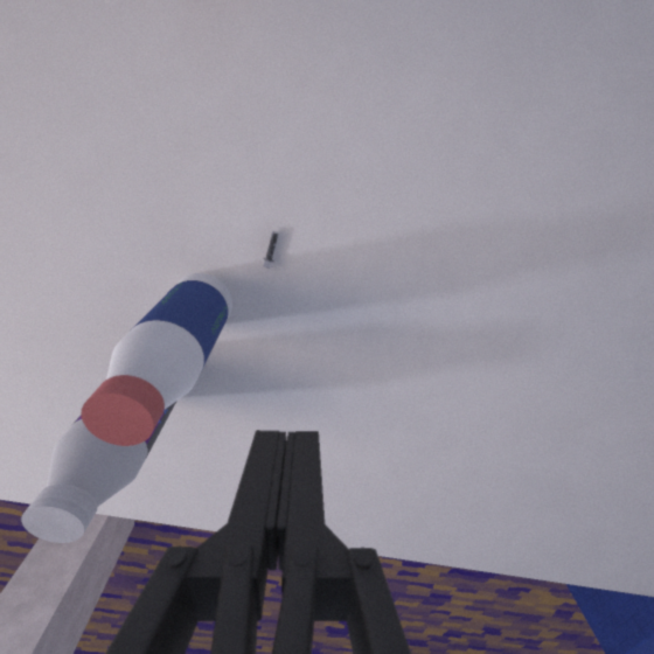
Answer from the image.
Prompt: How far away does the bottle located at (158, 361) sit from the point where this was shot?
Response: 17.0 cm

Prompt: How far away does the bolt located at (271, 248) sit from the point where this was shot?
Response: 24.7 cm

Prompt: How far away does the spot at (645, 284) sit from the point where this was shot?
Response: 27.4 cm

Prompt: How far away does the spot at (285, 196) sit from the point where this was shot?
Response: 23.7 cm

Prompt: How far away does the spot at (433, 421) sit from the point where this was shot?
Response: 33.2 cm

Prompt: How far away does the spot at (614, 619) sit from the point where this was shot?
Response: 136.6 cm

